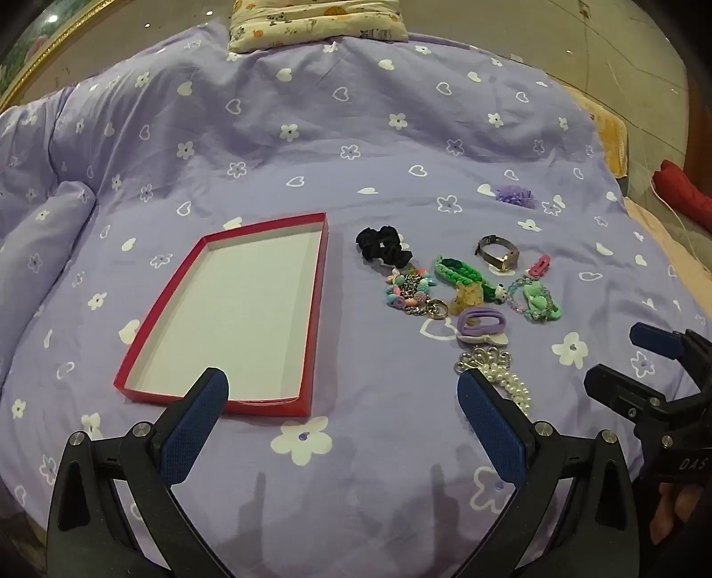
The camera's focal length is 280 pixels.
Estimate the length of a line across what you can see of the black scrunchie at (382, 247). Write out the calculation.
Physical size ≈ 5.2 cm
Edges: (365, 260), (399, 238)
Size in the image = √((399 − 365)² + (260 − 238)²) = 40 px
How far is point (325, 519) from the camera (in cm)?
12.2
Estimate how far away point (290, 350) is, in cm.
24.3
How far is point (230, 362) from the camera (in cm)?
24.2
